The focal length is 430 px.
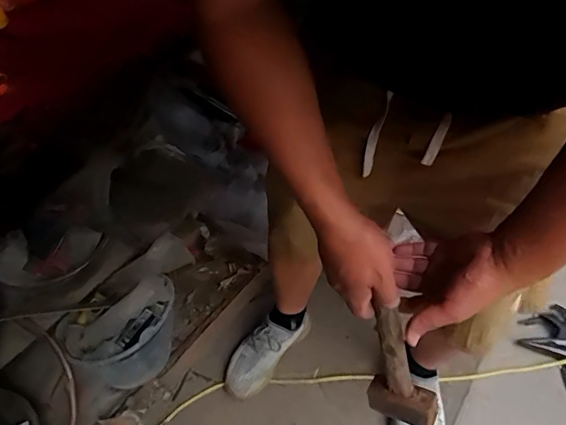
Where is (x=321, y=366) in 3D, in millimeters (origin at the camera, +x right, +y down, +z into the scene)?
(93, 387, 1146)

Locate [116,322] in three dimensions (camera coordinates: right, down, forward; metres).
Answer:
(-0.371, 0.243, 0.960)

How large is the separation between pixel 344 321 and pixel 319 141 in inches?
33.40

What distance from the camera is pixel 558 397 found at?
1.10m

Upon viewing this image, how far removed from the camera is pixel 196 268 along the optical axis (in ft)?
4.16

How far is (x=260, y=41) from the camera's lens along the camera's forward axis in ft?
1.32

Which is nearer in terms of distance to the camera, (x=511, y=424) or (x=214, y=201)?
(x=511, y=424)

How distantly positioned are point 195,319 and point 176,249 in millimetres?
241

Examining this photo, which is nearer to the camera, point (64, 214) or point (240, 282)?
point (64, 214)

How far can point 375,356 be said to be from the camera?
1.17 meters

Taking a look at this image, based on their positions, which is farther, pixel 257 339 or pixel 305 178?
pixel 257 339

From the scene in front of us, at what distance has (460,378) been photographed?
1.12 m

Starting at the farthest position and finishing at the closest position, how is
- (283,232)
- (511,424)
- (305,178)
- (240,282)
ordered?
(240,282) > (511,424) > (283,232) > (305,178)

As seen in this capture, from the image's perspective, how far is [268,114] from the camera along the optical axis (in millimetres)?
427

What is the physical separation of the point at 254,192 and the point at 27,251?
0.71 metres

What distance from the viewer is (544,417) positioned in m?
1.08

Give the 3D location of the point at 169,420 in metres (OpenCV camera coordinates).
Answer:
(-0.273, 0.492, 1.055)

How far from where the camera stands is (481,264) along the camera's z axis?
499mm

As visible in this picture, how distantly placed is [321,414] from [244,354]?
0.747 ft

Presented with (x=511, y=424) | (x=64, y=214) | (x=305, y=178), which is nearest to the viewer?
(x=305, y=178)

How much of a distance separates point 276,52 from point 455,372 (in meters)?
0.99

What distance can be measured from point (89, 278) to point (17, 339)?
0.20 meters

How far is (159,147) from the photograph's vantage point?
1331 millimetres
